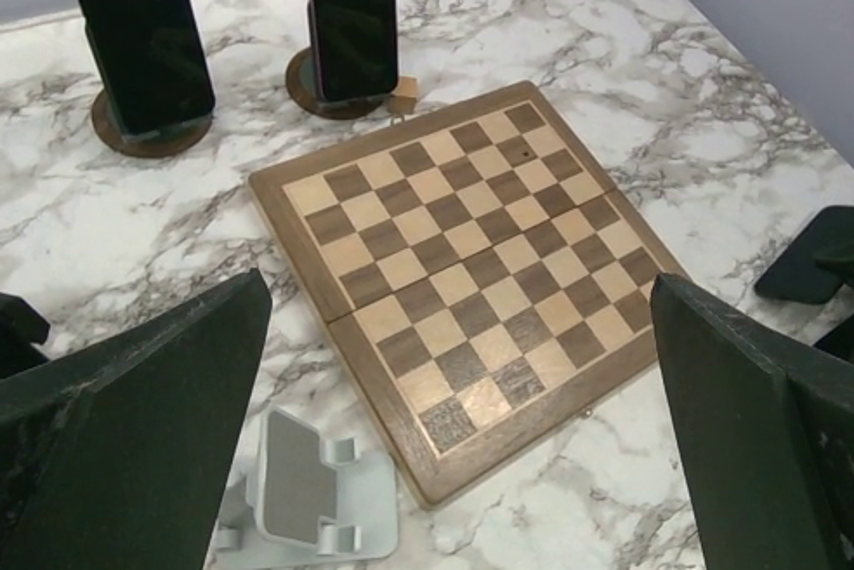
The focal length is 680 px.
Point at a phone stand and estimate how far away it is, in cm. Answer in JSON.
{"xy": [315, 503], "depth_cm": 37.8}
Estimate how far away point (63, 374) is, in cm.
9.0
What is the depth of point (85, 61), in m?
0.591
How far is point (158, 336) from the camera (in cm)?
10.4
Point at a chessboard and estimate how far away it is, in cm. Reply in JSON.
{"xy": [476, 266], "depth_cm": 54.0}
